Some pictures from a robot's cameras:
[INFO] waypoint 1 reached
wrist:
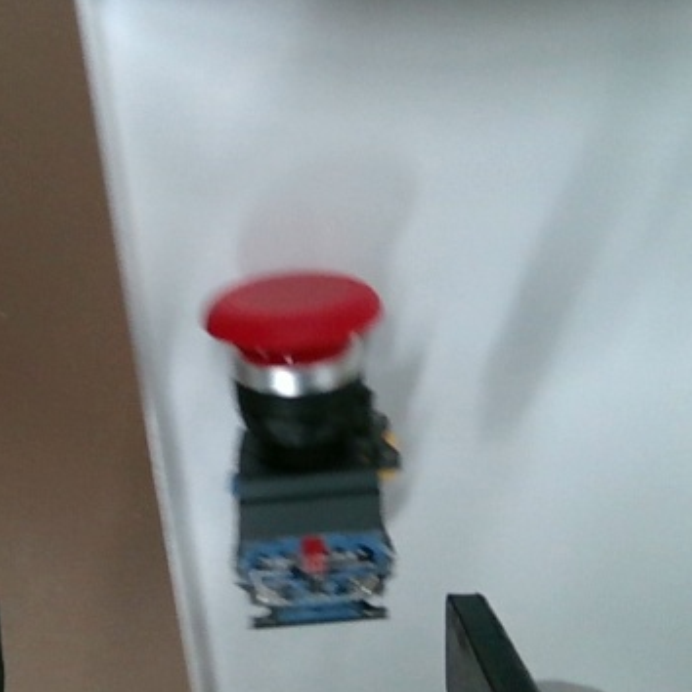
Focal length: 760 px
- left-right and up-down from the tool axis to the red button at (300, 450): Right by 0.02 meters and up by 0.01 meters.
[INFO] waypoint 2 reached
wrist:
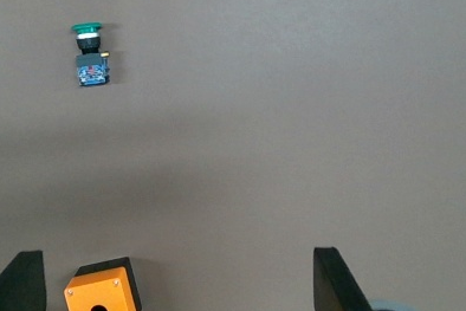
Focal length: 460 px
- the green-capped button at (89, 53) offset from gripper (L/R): Left by 0.14 meters.
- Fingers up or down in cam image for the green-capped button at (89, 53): Up.
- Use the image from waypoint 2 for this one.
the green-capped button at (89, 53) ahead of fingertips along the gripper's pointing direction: 0.42 meters.
